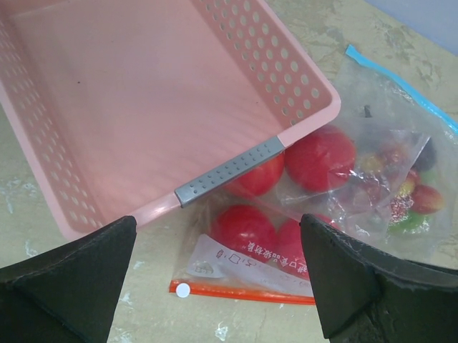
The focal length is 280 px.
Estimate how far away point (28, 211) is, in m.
0.28
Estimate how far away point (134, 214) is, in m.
0.16
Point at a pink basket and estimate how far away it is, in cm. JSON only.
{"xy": [140, 103], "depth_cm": 29.2}
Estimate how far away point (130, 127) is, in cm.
28.2
